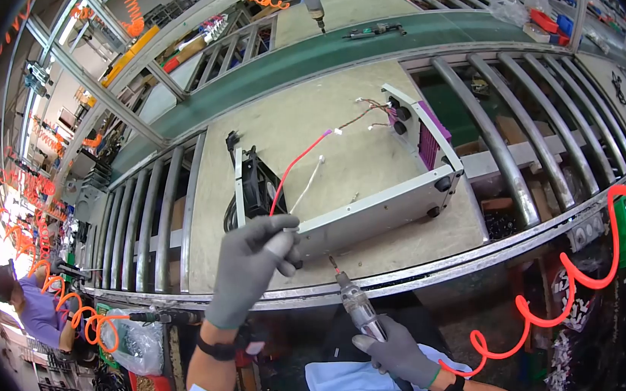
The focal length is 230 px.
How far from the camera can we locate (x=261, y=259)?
0.806 ft

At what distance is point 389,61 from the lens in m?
0.626

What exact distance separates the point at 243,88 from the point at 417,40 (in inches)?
28.49

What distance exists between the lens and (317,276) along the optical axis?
1.439 feet

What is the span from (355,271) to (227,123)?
2.119ft

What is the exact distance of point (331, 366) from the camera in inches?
16.26

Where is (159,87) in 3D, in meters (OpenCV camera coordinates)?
(-1.231, -0.859, 1.414)

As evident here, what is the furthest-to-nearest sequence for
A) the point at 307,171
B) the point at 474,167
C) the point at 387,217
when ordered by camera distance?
the point at 474,167 > the point at 307,171 > the point at 387,217

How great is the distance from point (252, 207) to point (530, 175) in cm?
119.1

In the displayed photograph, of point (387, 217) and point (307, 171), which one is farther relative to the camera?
point (307, 171)

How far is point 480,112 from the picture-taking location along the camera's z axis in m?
0.470

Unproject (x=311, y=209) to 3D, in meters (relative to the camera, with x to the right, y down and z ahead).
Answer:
(-0.003, 0.029, 0.492)

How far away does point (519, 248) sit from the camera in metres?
0.309

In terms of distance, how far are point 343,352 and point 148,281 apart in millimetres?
729

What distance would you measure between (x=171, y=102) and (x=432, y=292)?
173.0 centimetres

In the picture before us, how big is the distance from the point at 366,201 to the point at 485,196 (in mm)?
861

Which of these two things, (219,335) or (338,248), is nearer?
(219,335)

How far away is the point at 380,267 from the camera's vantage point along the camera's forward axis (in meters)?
0.402

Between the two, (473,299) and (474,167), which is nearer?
(474,167)

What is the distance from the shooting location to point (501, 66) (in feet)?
3.926

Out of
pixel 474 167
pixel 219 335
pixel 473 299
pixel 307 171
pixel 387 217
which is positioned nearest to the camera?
pixel 219 335

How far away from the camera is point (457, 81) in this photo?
0.534m

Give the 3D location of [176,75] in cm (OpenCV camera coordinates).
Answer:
(-100.3, -87.5, 132.1)
